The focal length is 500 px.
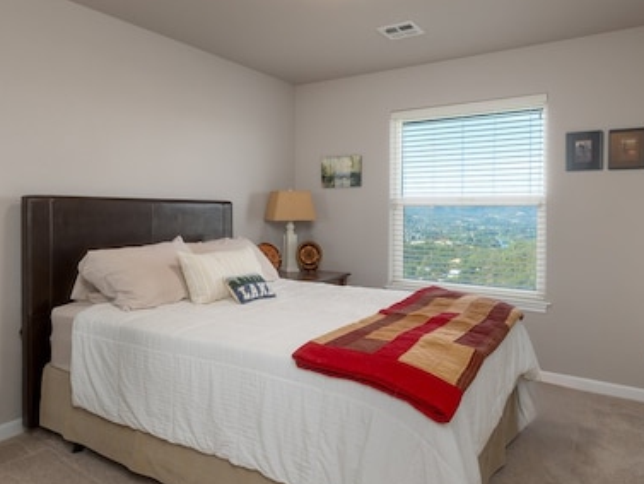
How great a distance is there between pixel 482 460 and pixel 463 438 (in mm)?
682

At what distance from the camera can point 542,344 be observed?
12.6 ft

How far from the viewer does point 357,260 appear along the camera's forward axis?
4.60 metres

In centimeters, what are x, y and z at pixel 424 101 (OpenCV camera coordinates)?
(85, -118, 418)

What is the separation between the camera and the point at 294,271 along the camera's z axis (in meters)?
4.52

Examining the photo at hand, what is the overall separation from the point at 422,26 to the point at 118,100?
2.08 m

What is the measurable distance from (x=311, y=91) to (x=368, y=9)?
5.87ft

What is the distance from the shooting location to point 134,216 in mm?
3094

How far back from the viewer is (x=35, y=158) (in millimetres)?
2681

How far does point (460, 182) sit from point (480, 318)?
1.95 m

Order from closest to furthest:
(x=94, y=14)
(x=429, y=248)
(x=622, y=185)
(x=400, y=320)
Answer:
(x=400, y=320)
(x=94, y=14)
(x=622, y=185)
(x=429, y=248)

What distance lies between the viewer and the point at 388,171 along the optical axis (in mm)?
4402

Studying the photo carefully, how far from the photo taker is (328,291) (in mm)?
3150

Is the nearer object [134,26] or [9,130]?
[9,130]

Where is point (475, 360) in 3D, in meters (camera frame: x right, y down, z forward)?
(0.56, 0.43, 1.90)

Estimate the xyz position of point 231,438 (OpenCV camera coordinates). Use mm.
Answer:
(-353, 746, 1920)

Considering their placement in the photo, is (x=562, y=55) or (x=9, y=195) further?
(x=562, y=55)

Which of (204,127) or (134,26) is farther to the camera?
(204,127)

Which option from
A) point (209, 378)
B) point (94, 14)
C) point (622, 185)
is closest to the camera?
point (209, 378)

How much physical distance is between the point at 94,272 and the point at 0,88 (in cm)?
112

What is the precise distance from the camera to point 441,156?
4233mm

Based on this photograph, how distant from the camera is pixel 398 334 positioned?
2.09 metres

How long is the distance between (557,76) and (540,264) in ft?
4.52
